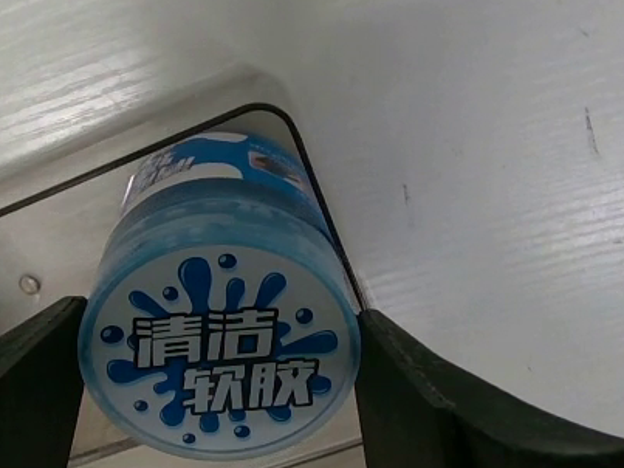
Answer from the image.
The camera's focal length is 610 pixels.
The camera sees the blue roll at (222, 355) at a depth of 0.129 metres.
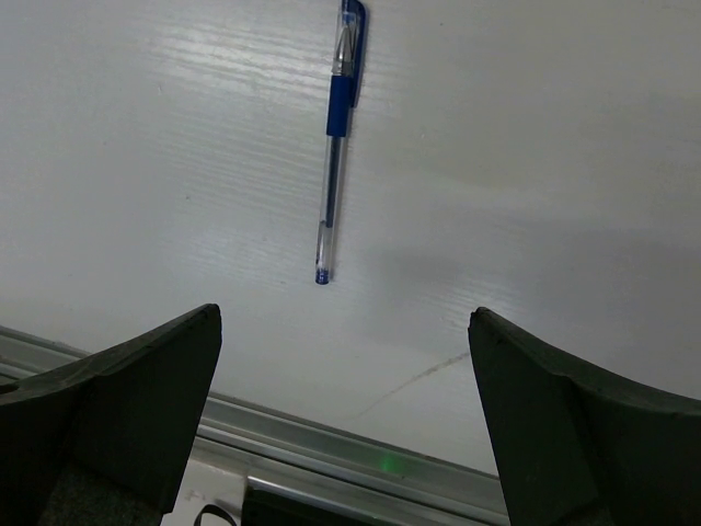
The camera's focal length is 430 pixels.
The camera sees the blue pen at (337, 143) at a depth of 0.225 metres.
